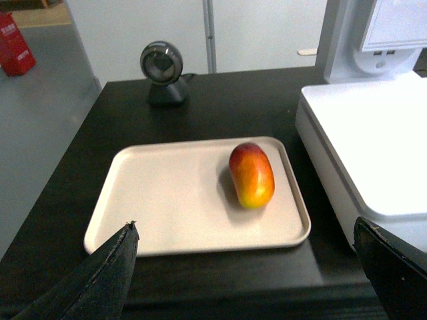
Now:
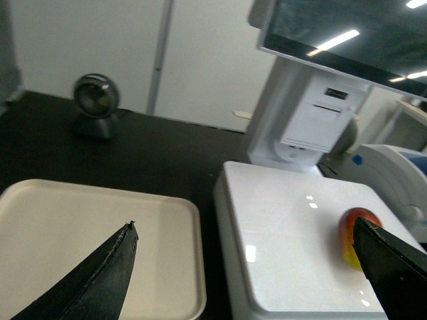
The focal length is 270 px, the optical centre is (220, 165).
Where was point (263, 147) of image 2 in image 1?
[341, 65]
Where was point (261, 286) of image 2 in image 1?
[370, 192]
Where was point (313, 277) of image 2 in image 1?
out of view
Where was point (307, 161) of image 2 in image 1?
[400, 66]
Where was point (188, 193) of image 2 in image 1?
[269, 131]
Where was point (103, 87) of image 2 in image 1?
[164, 51]
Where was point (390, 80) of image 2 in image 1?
out of view
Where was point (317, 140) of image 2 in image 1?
[409, 33]
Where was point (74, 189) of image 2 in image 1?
[164, 149]
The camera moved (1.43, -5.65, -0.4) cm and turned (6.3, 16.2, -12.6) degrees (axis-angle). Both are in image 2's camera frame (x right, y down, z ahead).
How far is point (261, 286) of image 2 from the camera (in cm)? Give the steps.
Match in image 1: (370, 192)
Lens distortion: small
Without the rotation = (370, 192) rotated by (-6.3, -16.2, 12.6) degrees = (273, 240)
Parallax in y = 240 - 286 = -46 px
Pixels from centre = 240 - 165 = 75 px
Depth = (focal length * move down - pixels from centre * move ahead) / parallax = (270 * (-5.65) - 75 * (-0.4)) / (-46) = (-1525.5 - (-30)) / (-46) = -1495.5 / (-46) = 32.5 cm
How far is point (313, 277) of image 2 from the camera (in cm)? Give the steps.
Match in image 1: out of view, so can't triangulate
Depth by eye ≈ 35.3 cm
